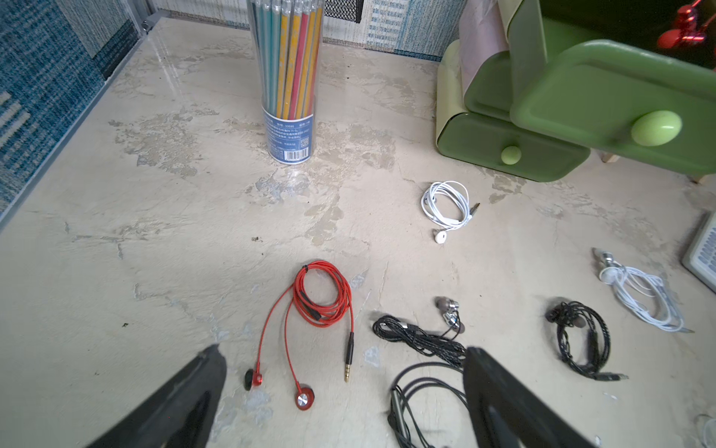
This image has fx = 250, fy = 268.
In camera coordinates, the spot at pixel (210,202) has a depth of twenty-nine centimetres.
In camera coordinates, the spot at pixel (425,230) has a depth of thirty-two centimetres.
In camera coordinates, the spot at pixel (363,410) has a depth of twenty-two centimetres.
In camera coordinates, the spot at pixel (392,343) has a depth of twenty-five centimetres.
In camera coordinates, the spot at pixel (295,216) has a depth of thirty centimetres.
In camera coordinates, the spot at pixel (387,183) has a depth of thirty-five centimetres.
